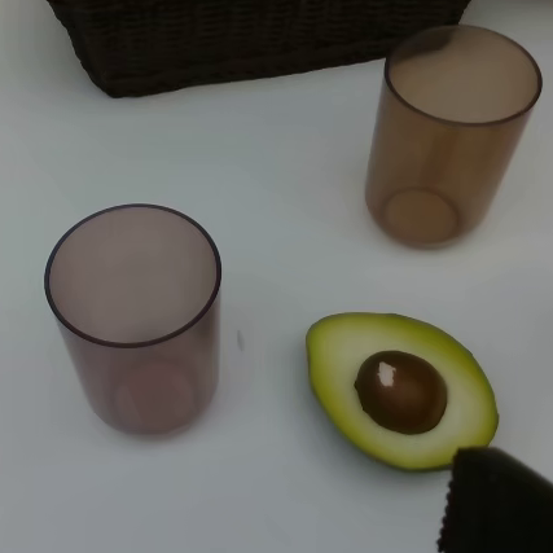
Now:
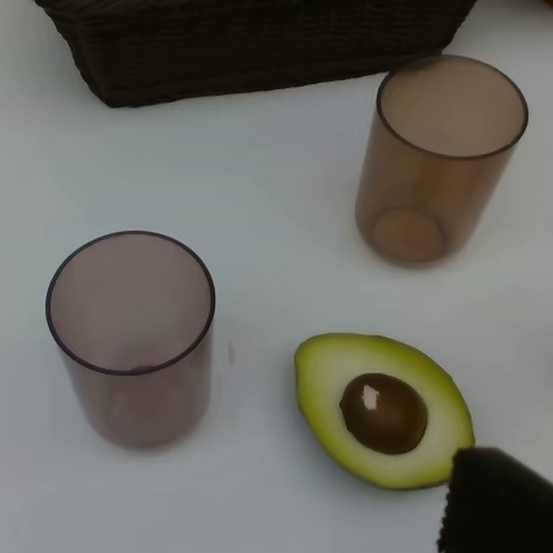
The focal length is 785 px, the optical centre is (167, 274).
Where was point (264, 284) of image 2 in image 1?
[273, 268]
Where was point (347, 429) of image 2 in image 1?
[363, 409]
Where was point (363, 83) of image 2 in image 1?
[370, 67]
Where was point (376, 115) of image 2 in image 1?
[384, 86]
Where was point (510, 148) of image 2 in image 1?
[525, 114]
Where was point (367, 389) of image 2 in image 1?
[383, 366]
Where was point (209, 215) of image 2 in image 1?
[214, 201]
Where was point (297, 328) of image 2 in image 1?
[307, 311]
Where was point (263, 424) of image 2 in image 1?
[274, 409]
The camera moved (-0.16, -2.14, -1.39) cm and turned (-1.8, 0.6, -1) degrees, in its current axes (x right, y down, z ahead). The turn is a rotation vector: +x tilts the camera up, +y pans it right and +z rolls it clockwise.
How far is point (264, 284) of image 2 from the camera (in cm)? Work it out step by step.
In image 1: (273, 268)
Lens distortion: small
Corrected for the turn = (273, 268) rotated by (1.8, -0.6, 1) degrees = (265, 245)
Disparity in y = 245 - 284 = -39 px
Pixels from centre = 245 - 274 = -29 px
Depth = (focal length · move down - pixels from centre · move ahead) / disparity = (785 · (-2.14) - (-29) · (-1.39)) / (-39) = (-1679.9 - 40.31) / (-39) = -1720.21 / (-39) = 44.1 cm
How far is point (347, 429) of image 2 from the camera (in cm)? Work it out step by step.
In image 1: (363, 409)
Lens distortion: small
Corrected for the turn = (363, 409) rotated by (1.8, -0.6, 1) degrees = (351, 387)
Disparity in y = 387 - 429 = -42 px
Pixels from centre = 387 - 274 = 113 px
Depth = (focal length · move down - pixels from centre · move ahead) / disparity = (785 · (-2.14) - 113 · (-1.39)) / (-42) = (-1679.9 - (-157.07)) / (-42) = -1522.83 / (-42) = 36.3 cm
